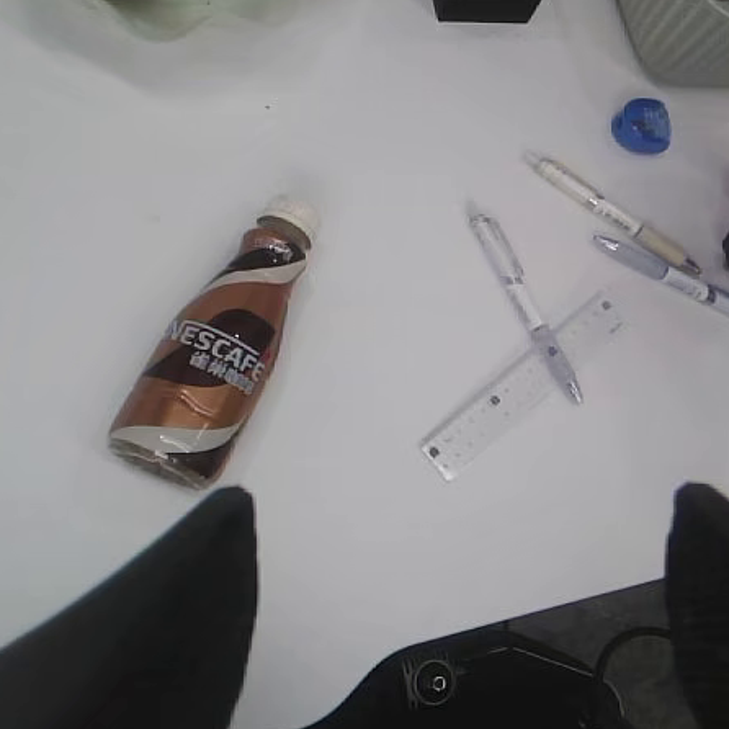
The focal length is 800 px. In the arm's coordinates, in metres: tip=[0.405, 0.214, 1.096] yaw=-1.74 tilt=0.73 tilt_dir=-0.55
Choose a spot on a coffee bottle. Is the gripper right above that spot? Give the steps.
Coffee bottle: pixel (218, 360)
Where the gripper would land: (256, 566)
Offset right in the image ≈ -0.032 m
Offset up in the image ≈ 0.096 m
Image right, in the arm's axes = (cos(yaw), sin(yaw)) = (cos(-1.74), sin(-1.74)) = (-0.168, -0.986)
Image up, in the arm's axes = (-sin(yaw), cos(yaw)) = (0.986, -0.168)
Move = offset right × image right + offset up × image up = -0.032 × (-0.168, -0.986) + 0.096 × (0.986, -0.168) = (0.100, 0.015) m
Goal = tip + move = (0.405, 0.214) + (0.100, 0.015) = (0.505, 0.229) m
Length of the move = √(0.100² + 0.015²) = 0.101 m
Lined up (within 0.02 m)? 0.101 ≥ 0.02, so no
